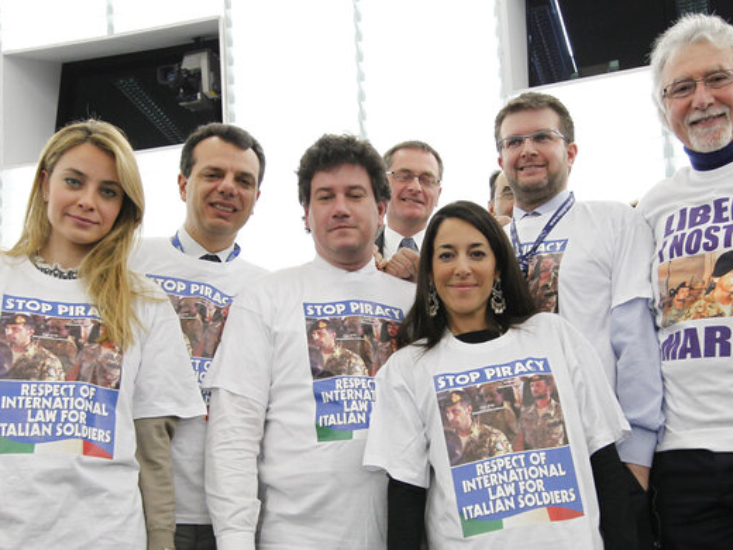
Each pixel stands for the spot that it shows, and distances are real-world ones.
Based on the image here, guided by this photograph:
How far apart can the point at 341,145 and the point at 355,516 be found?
0.89m

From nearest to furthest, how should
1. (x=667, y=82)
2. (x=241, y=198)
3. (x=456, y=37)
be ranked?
(x=667, y=82), (x=241, y=198), (x=456, y=37)

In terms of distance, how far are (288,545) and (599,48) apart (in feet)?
13.1

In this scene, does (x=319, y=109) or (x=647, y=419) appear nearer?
(x=647, y=419)

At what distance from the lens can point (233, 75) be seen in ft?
17.8

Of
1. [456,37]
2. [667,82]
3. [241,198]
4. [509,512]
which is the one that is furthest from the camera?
[456,37]

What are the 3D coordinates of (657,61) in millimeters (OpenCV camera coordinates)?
(717, -527, 1992)

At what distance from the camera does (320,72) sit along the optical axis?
5325mm

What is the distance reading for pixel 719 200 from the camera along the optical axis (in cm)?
181

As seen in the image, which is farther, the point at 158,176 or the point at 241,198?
the point at 158,176

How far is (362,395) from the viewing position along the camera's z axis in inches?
73.9

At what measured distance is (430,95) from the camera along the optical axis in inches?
196

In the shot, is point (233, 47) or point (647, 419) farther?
point (233, 47)

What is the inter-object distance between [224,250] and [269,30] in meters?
3.47

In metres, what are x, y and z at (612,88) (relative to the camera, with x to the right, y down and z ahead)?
(1.38, -1.05, 4.54)

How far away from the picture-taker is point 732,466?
163 cm

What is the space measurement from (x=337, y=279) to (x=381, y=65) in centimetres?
345

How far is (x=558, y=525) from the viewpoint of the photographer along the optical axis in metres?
1.60

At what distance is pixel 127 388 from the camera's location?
1813mm

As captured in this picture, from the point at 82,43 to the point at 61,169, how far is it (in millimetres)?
4267

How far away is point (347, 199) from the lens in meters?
2.02

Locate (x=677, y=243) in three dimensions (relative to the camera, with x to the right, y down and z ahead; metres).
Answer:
(0.71, -0.07, 1.84)

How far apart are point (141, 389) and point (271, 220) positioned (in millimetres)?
3288
